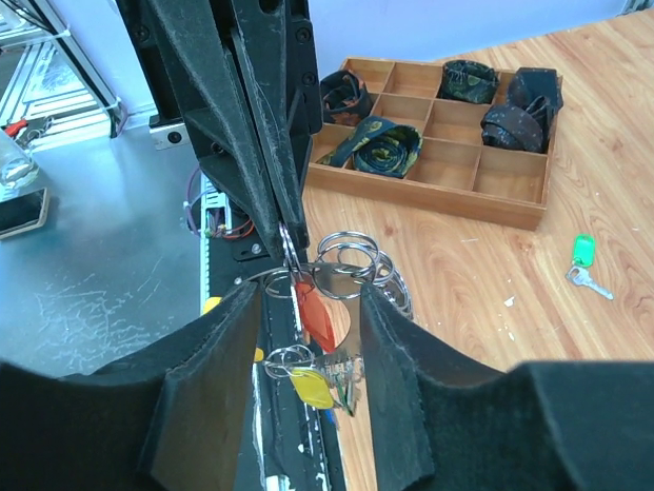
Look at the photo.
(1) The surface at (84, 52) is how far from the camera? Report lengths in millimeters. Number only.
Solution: 679
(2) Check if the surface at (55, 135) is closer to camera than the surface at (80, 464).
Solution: No.
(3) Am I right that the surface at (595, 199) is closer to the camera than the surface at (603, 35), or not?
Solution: Yes.
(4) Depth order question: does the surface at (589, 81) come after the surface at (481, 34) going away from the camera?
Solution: No.
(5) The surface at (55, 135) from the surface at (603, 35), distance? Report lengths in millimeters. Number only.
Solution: 1035
